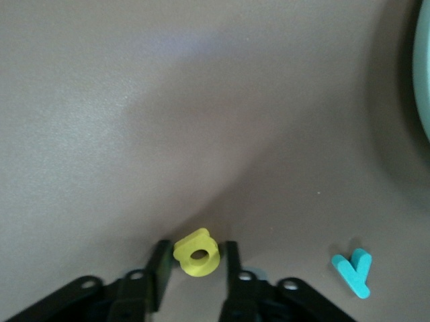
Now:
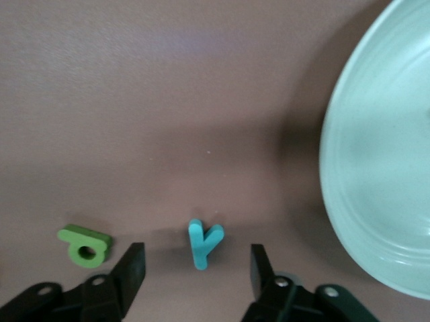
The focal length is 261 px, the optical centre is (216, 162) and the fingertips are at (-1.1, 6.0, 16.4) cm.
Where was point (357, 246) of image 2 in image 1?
out of view
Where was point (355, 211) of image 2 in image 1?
out of view
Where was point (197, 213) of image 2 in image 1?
[334, 248]
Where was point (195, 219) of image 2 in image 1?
[336, 255]
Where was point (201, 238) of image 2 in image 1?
[353, 270]
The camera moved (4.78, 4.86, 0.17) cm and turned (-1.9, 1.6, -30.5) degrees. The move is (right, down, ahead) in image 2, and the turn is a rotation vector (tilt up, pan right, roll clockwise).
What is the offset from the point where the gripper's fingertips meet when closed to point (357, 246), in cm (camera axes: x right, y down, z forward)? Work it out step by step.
Match in image 1: out of view, so can't triangulate
Estimated depth ≈ 15.9 cm
Right of the camera = (x - centre x) × depth / focal length = (357 - 216) × 15.9 / 261 = 8.6 cm
Down from the camera = (y - centre y) × depth / focal length = (246 - 162) × 15.9 / 261 = 5.1 cm
Offset = (right, down, depth) - fingertips = (8.6, 5.1, 15.9) - (-1.1, 6.0, 16.4) = (9.7, -0.9, -0.5) cm
Between the fingers? no
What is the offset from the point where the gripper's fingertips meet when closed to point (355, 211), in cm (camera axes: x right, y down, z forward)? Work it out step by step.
Match in image 1: out of view, so can't triangulate
Estimated depth ≈ 16.5 cm
Right of the camera ≈ 8.9 cm
Down from the camera ≈ 3.2 cm
Offset = (right, down, depth) - fingertips = (8.9, 3.2, 16.5) - (-1.1, 6.0, 16.4) = (10.0, -2.8, 0.1) cm
Between the fingers? no
